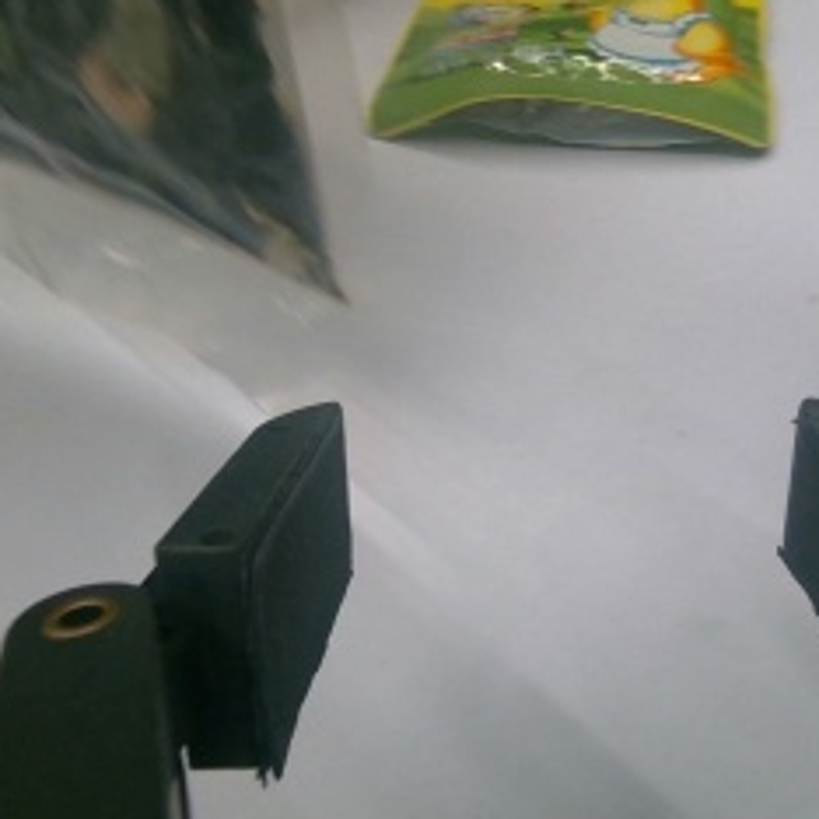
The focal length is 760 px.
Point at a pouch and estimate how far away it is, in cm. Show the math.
Location: (589, 47)
Edge pixels: (390, 64), (768, 64)
Span in the image = 768 - 390 = 378 px
Physical span ≈ 14.5 cm
Distance = focal length × physical span / span in the image = 760 × 14.5 / 378 = 29.2 cm
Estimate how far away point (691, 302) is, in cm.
21.8
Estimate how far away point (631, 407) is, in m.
0.19
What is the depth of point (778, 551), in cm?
16.6
